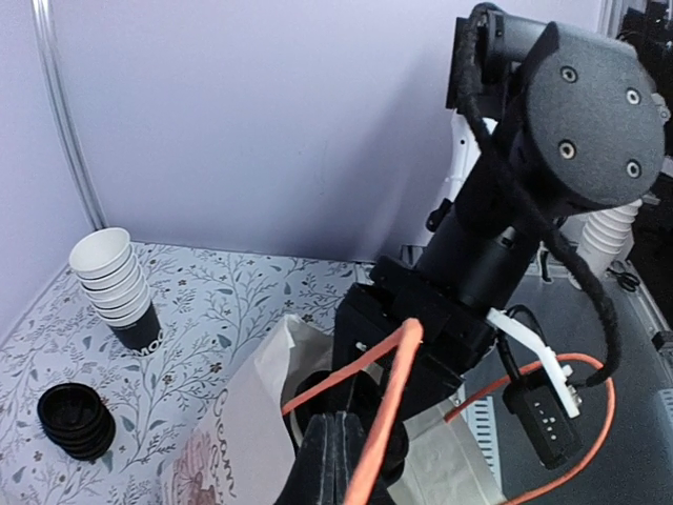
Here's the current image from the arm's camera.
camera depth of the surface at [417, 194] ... 63.3 cm
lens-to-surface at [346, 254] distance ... 73.5 cm
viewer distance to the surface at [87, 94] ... 57.4 cm
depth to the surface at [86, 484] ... 31.2 cm
